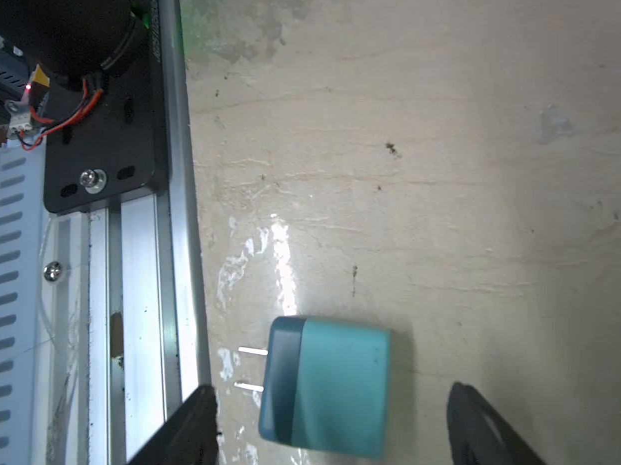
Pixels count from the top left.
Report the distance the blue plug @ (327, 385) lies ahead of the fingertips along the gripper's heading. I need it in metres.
0.019 m
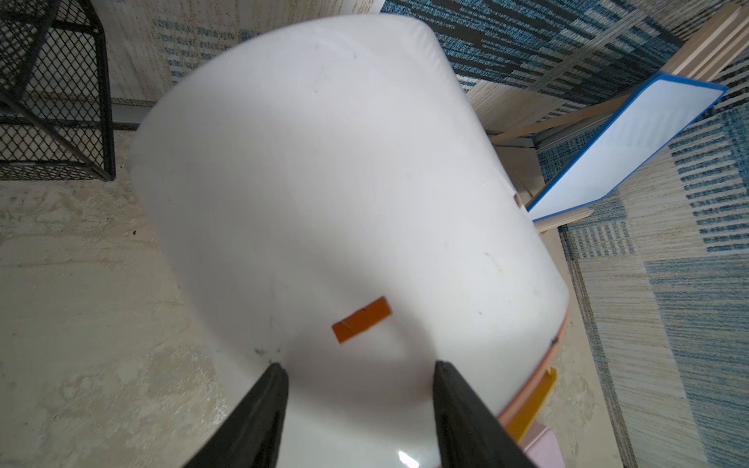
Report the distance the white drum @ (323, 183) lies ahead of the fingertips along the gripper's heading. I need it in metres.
0.033 m
